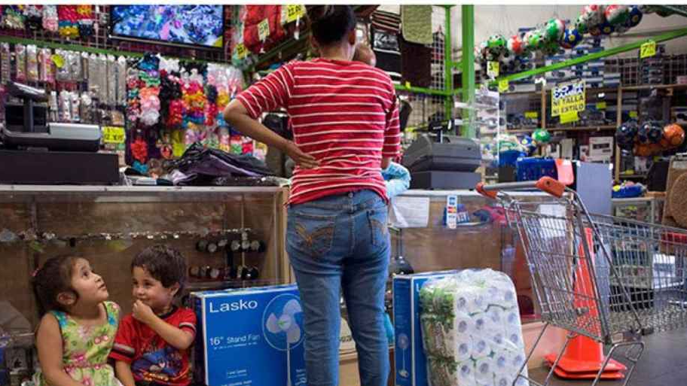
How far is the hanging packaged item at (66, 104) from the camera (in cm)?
439.1
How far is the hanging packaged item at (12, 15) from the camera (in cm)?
425.4
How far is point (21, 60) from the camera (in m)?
4.277
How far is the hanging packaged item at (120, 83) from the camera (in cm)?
463.3
